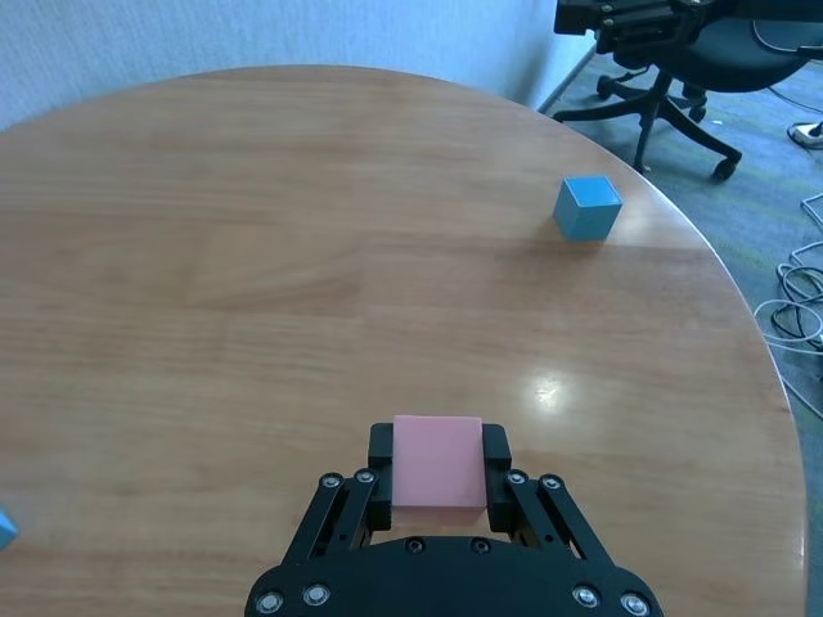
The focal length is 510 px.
Prompt: Please work out how wide the pink block is. Use centimetres.
Response: Approximately 3 centimetres

Prompt: Please report the distance between the lens and the pink block. Use centimetres.
Response: Approximately 16 centimetres

